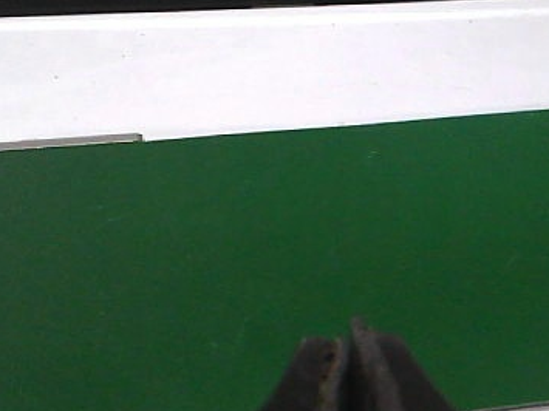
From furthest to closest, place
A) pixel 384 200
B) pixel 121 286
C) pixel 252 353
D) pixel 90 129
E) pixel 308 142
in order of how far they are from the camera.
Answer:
pixel 90 129, pixel 308 142, pixel 384 200, pixel 121 286, pixel 252 353

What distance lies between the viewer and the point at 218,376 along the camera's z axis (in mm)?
282

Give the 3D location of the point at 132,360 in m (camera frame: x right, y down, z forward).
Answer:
(-0.052, 0.058, 0.288)

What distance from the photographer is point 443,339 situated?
0.944ft

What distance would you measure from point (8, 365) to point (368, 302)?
136mm

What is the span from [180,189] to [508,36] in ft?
0.924

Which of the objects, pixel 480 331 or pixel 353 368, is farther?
pixel 480 331

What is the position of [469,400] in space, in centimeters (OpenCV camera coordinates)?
(7.1, 7.1, 27.2)

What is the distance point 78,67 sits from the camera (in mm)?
489

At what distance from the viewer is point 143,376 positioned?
283mm

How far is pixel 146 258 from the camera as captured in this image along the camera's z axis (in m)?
0.316

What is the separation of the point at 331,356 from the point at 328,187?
0.237 meters

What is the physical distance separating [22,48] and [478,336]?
13.88 inches

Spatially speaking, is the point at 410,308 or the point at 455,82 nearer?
the point at 410,308

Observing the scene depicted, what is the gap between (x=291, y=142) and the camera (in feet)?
1.164

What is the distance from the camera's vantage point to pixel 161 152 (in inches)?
13.88

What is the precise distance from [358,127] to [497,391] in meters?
0.143

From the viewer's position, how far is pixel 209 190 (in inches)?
13.31

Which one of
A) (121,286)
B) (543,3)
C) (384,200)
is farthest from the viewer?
(543,3)

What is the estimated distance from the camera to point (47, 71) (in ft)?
1.599

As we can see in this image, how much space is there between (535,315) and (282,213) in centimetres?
11.4

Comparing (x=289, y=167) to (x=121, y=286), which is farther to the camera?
(x=289, y=167)

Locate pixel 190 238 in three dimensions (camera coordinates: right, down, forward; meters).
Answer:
(-0.035, 0.014, 0.322)
